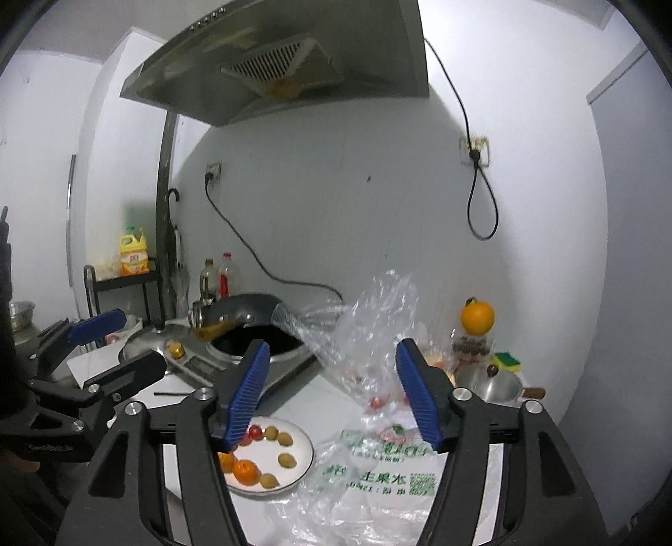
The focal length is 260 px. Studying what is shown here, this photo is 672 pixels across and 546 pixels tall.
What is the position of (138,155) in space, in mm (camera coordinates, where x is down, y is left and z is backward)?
(-612, 995, -945)

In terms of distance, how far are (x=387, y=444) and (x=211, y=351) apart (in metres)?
0.448

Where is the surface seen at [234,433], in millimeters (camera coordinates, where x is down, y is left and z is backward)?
(52, 32, -68)

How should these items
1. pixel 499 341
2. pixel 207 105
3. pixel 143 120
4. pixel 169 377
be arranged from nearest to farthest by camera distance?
pixel 169 377 < pixel 499 341 < pixel 207 105 < pixel 143 120

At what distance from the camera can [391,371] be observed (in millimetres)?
507

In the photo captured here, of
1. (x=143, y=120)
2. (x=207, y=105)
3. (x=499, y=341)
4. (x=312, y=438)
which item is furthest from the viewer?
(x=143, y=120)

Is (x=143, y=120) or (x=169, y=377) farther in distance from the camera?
(x=143, y=120)

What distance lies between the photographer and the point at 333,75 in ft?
2.115

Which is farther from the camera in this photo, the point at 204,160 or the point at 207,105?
the point at 204,160

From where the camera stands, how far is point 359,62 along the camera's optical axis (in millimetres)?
550

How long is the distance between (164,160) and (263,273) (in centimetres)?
79.3

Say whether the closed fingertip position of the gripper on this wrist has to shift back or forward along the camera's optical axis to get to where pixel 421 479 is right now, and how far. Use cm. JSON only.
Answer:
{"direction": "forward", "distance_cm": 17.0}

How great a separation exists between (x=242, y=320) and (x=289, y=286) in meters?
0.291

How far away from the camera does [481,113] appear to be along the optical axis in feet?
1.955

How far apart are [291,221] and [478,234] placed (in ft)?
2.009

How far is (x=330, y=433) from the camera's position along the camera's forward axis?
42.8 cm

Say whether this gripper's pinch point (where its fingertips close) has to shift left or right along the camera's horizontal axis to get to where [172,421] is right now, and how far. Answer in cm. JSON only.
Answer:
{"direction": "left", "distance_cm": 5.5}

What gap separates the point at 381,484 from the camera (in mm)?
300

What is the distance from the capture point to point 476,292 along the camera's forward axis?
27.18 inches

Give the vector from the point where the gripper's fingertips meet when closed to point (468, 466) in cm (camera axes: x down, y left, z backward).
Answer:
(1.4, -3.5, 8.2)

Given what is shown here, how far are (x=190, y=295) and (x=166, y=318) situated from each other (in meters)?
0.176

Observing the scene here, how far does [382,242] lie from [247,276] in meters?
0.535

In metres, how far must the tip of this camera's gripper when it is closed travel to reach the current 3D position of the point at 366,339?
0.404

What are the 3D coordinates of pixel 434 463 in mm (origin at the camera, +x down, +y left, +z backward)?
(322, -175, -330)

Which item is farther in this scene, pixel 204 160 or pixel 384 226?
pixel 204 160

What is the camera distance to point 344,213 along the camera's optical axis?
0.809 meters

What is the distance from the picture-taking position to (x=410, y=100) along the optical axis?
674mm
